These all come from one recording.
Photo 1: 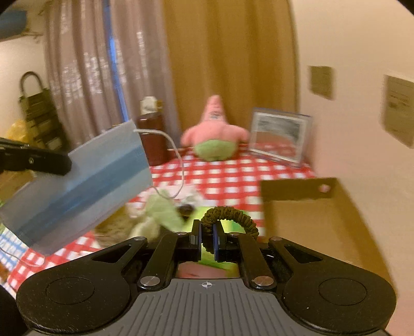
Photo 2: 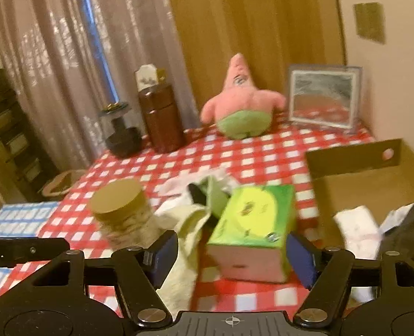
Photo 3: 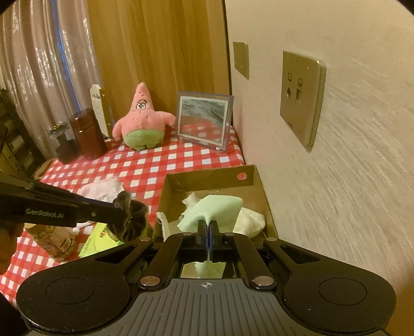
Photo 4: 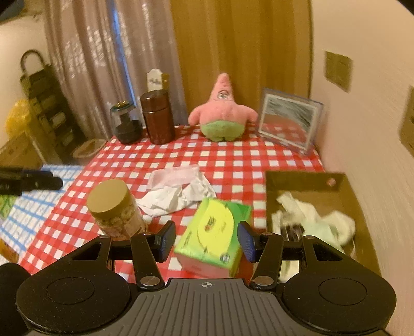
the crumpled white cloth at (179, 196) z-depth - 47 cm
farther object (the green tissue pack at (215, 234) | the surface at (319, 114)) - The surface at (319, 114)
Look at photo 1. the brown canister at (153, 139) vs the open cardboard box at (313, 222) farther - The brown canister
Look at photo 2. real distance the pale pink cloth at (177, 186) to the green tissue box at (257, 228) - 31 cm
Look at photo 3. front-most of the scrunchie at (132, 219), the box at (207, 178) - The scrunchie
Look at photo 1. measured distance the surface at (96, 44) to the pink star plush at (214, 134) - 167 cm
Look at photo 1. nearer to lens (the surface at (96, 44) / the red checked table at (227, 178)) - The red checked table at (227, 178)
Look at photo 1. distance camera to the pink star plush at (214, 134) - 64 cm
